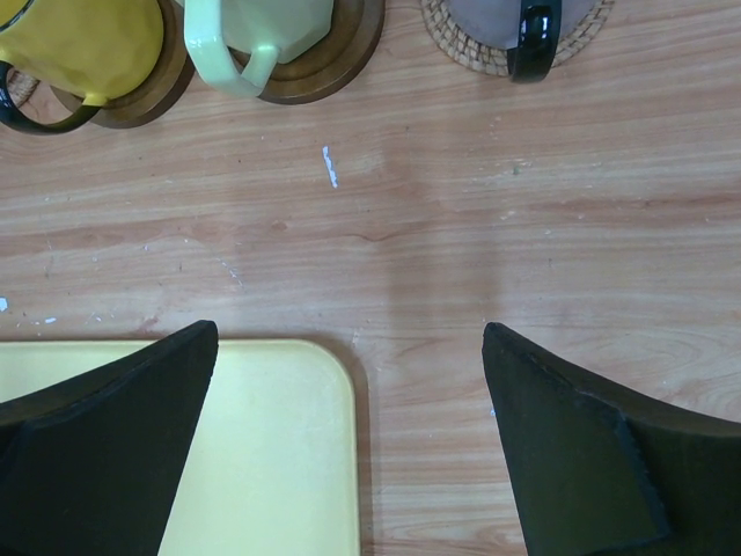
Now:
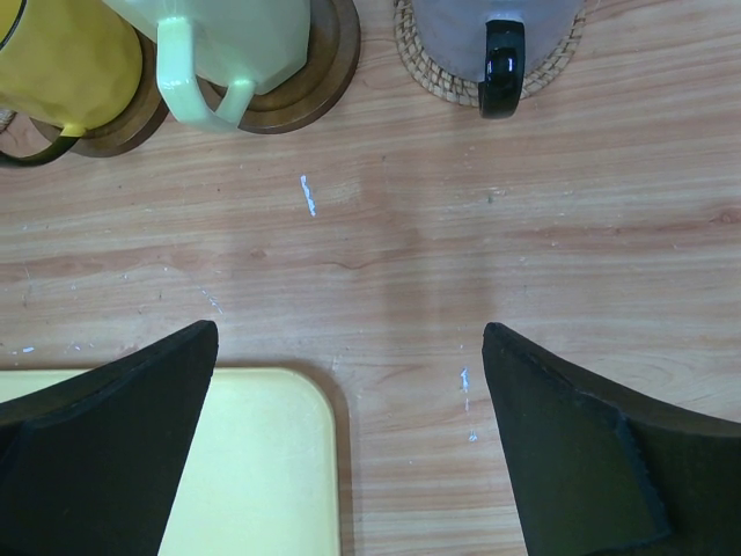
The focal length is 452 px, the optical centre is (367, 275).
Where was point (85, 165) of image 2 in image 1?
[105, 136]
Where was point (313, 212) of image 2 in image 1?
[334, 184]
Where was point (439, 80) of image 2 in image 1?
[465, 48]
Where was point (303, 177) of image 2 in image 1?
[325, 148]
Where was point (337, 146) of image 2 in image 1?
[360, 117]
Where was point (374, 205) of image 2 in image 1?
[397, 177]
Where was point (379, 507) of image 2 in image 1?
[397, 480]
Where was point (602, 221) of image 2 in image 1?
[631, 194]
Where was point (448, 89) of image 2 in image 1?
[474, 58]
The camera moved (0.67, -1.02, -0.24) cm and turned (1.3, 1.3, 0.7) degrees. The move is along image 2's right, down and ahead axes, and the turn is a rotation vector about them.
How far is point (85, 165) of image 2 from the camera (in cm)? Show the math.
In image 1: (105, 136)
Lens distortion: small
Corrected for the turn = (105, 136) rotated by (-1.3, -1.3, -0.7) degrees = (91, 149)
Disparity in y = 149 - 165 = -16 px
Pixels from centre = 149 - 275 = -126 px
Depth = (focal length * move down - pixels from centre * move ahead) / disparity = (452 * (-1.02) - (-126) * (-0.24)) / (-16) = (-461.04 - 30.24) / (-16) = -491.28 / (-16) = 30.7 cm
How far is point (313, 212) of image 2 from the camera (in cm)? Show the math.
In image 1: (334, 184)
Lens distortion: small
Corrected for the turn = (334, 184) rotated by (-1.3, -1.3, -0.7) degrees = (323, 195)
Disparity in y = 195 - 212 = -17 px
Pixels from centre = 195 - 275 = -80 px
Depth = (focal length * move down - pixels from centre * move ahead) / disparity = (452 * (-1.02) - (-80) * (-0.24)) / (-17) = (-461.04 - 19.2) / (-17) = -480.24 / (-17) = 28.2 cm
